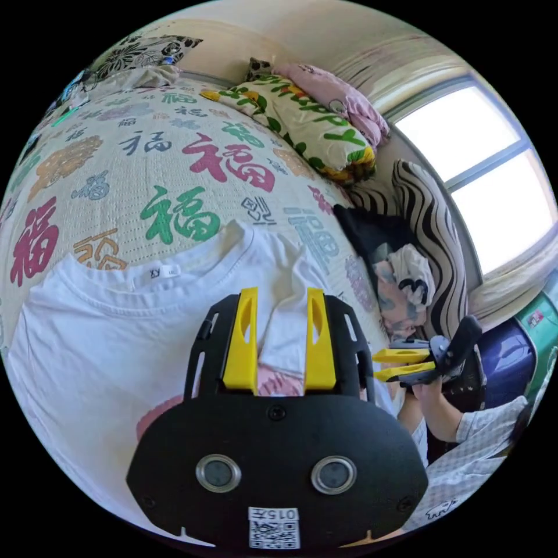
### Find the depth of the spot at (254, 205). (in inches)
9.7

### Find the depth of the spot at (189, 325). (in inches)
5.2

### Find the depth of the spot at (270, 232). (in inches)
8.8

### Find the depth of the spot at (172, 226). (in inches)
6.1

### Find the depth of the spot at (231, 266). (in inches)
6.9

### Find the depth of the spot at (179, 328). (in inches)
4.9

